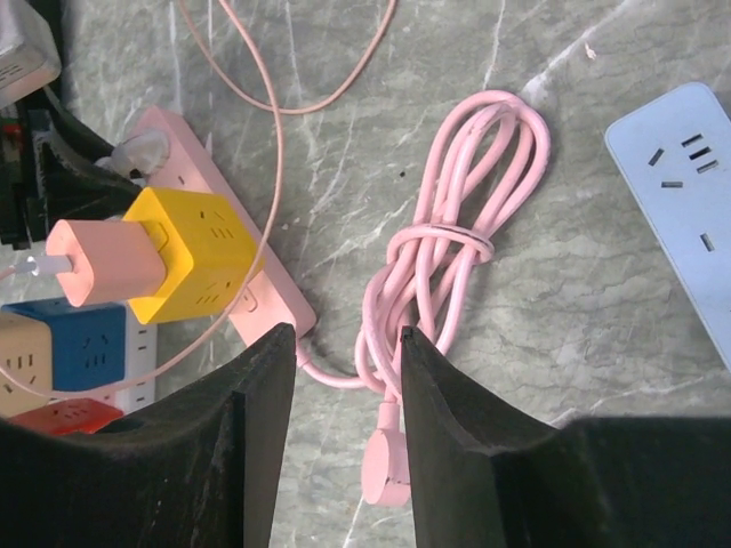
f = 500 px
Query: Side offset from my fingertips to the pale blue strip @ <729, 241>?
[A] right 0.16 m
[B] left 0.16 m
Result: A
Query: how much further does the gripper need to advance to be level with the pale blue strip @ <729, 241>
[A] 0.03 m
[B] 0.13 m
[C] 0.06 m
Result: C
